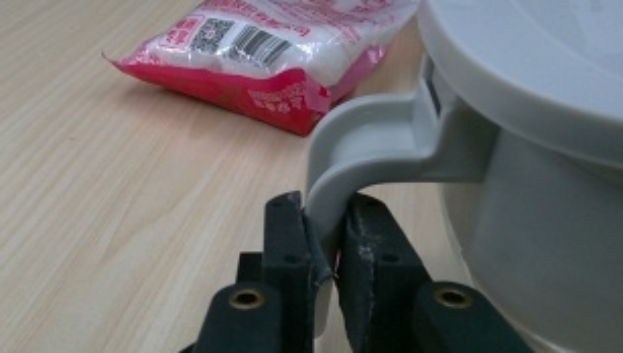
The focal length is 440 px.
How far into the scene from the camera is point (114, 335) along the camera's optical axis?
0.503 ft

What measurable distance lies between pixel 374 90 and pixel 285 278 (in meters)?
0.219

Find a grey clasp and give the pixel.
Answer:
(364, 147)

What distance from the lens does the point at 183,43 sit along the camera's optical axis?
243 millimetres

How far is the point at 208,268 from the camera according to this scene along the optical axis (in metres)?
0.176

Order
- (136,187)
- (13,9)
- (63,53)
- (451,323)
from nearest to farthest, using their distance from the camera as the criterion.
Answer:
(451,323)
(136,187)
(63,53)
(13,9)

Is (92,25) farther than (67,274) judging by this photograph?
Yes

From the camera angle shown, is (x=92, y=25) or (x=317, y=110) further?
(x=92, y=25)

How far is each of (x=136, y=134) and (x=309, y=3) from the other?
0.129 meters

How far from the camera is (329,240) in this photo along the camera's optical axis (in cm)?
10.0

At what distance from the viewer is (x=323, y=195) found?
0.093 metres

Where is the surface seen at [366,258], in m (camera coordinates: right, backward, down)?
(0.010, -0.081, 0.015)

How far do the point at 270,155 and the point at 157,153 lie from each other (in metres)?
0.062

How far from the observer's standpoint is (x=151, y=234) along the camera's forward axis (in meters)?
0.190

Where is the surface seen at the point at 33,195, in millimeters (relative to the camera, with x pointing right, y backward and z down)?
(-138, -209, 10)

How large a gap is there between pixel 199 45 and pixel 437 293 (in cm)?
20.4

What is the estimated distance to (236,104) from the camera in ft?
0.797

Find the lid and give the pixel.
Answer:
[587,45]

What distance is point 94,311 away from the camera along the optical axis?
6.34 inches
